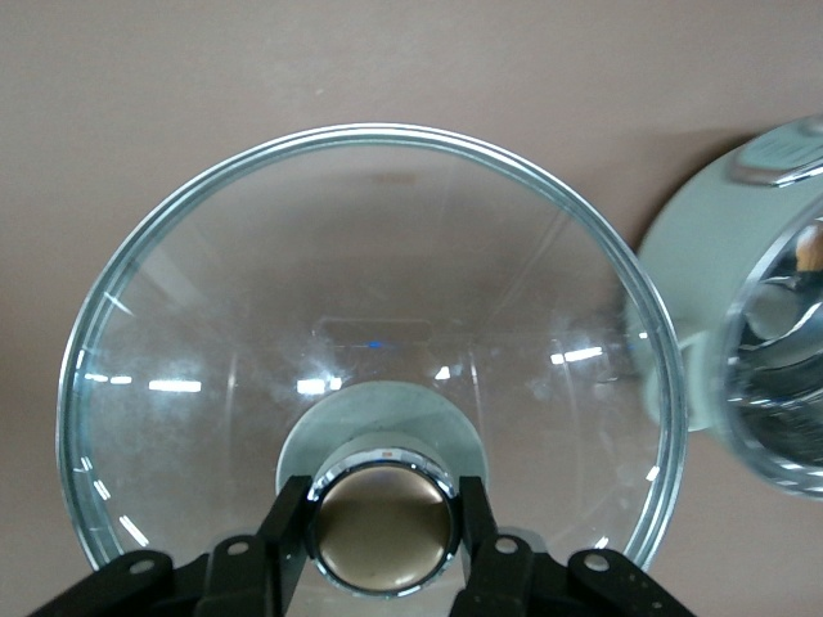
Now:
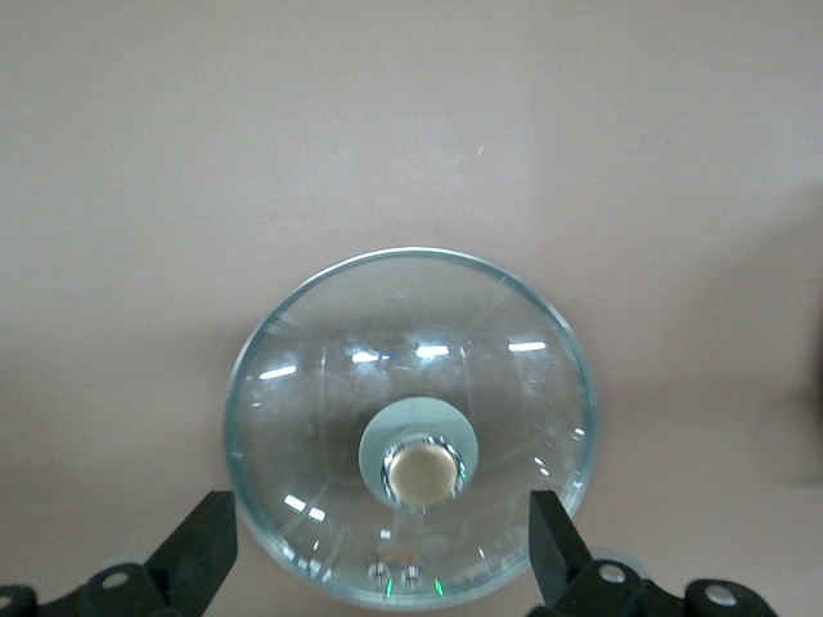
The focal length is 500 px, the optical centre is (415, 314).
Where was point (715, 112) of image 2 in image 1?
[537, 58]
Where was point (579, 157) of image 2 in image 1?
[409, 99]
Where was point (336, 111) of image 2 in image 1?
[184, 52]
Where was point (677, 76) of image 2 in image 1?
[501, 22]
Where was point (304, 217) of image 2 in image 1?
[166, 150]
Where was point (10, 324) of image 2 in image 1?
out of view
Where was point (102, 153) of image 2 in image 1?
out of view
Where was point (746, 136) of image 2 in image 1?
[565, 82]
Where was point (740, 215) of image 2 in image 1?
[556, 155]
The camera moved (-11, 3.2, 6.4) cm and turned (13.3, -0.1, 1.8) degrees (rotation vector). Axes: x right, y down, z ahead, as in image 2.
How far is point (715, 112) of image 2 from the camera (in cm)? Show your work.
In image 1: (537, 58)
Lens distortion: small
Corrected for the turn = (537, 58) rotated by (-13.3, 0.1, -1.8) degrees = (522, 188)
Parallax in x = 522 - 715 = -193 px
Pixels from centre = 522 - 415 = 107 px
Depth = (focal length * move right - pixels from centre * move ahead) / parallax = (500 * (-11) - 107 * 6.4) / (-193) = (-5500 - 684.8) / (-193) = -6184.8 / (-193) = 32.0 cm
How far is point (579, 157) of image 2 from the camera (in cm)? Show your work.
In image 1: (409, 99)
Lens distortion: small
Corrected for the turn = (409, 99) rotated by (-13.3, 0.1, -1.8) degrees = (406, 226)
Parallax in x = 406 - 579 = -173 px
Pixels from centre = 406 - 415 = -9 px
Depth = (focal length * move right - pixels from centre * move ahead) / parallax = (500 * (-11) - (-9) * 6.4) / (-173) = (-5500 - (-57.6)) / (-173) = -5442.4 / (-173) = 31.5 cm
